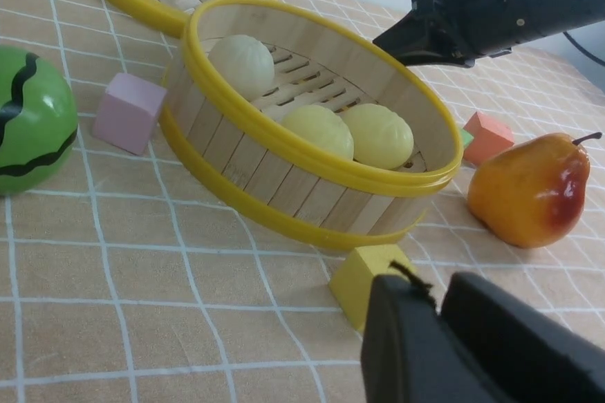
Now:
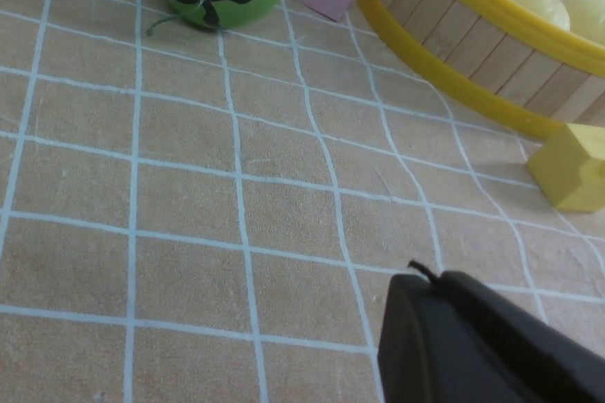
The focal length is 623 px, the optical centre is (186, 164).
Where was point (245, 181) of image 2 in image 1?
[28, 387]
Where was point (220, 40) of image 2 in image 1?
[7, 204]
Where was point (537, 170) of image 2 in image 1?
[338, 291]
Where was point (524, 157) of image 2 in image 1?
[326, 277]
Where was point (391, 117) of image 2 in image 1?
[195, 260]
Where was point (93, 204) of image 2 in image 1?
out of view
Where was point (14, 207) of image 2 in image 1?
out of view
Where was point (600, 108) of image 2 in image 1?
[389, 219]
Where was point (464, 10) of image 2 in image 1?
[252, 144]
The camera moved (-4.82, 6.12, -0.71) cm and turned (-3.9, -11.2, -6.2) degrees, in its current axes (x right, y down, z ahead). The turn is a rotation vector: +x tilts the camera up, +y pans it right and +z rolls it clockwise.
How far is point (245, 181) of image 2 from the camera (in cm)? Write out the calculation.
In image 1: (28, 387)
Lens distortion: small
With the camera's turn undone = (28, 387) rotated by (3.9, 11.2, 6.2) degrees = (135, 323)
Parallax in y = 323 − 181 = 142 px
Pixels from centre = 323 − 164 = 159 px
Depth = (focal length × move down − pixels from centre × move ahead) / parallax = (623 × 6.12 − 159 × (-0.71)) / 142 = (3812.76 − (-112.89)) / 142 = 3925.65 / 142 = 27.6 cm
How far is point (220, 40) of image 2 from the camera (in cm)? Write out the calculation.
In image 1: (7, 204)
Lens distortion: small
With the camera's turn undone = (7, 204) rotated by (3.9, 11.2, 6.2) degrees = (132, 148)
Parallax in y = 148 − 40 = 108 px
Pixels from centre = 148 − 164 = -16 px
Depth = (focal length × move down − pixels from centre × move ahead) / parallax = (623 × 6.12 − (-16) × (-0.71)) / 108 = (3812.76 − 11.36) / 108 = 3801.4 / 108 = 35.2 cm
